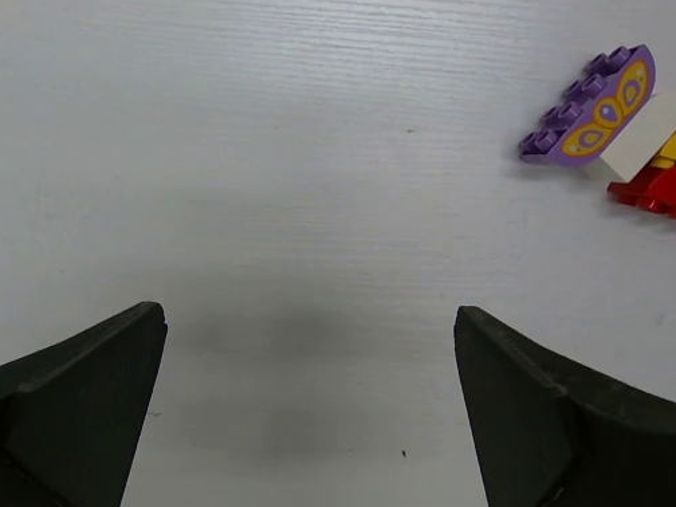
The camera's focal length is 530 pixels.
Depth of point 393,246 from the viewer (m)? Answer in JSON.
Answer: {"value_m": 0.273}
how about point 51,499, is it farther than 0.04m from the camera
Answer in JSON.
Answer: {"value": true}
i need the depth for point 486,349
In m, please. Answer in JSON.
Answer: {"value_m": 0.121}
please estimate depth for point 183,27
In m, please. Answer in JSON.
Answer: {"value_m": 0.247}
For this image, determine the depth of point 451,268. In m, please. Answer in JSON.
Answer: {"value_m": 0.277}
In the actual world, point 183,27 is how far from point 486,349 (m)? Answer in JSON.
Answer: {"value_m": 0.210}
How much is the distance from point 51,499 to point 451,268 (m)? Answer in JSON.
Answer: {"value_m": 0.219}
Tell me how far it is between point 393,246 and point 227,86. In m, please. Answer in JSON.
Answer: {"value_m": 0.114}
